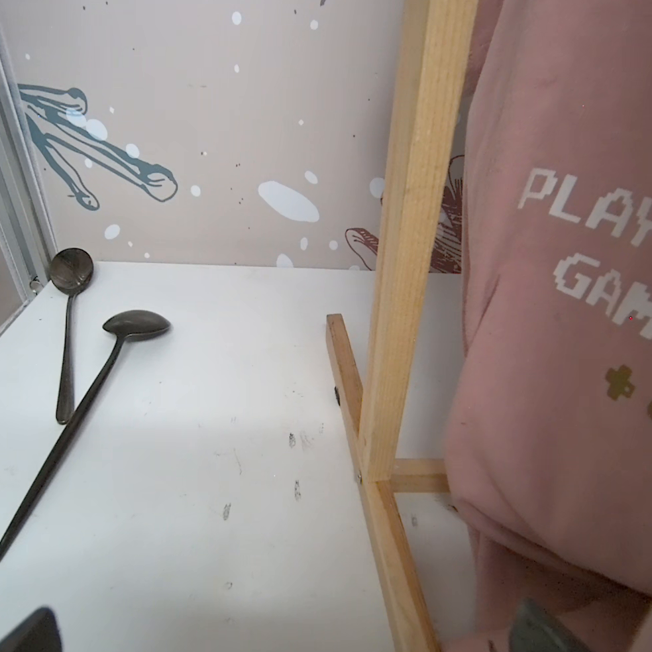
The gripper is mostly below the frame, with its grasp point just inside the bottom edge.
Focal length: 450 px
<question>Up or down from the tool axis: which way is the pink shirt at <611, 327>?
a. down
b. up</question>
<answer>b.</answer>
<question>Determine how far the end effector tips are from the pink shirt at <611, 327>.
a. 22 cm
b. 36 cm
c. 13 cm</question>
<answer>c.</answer>
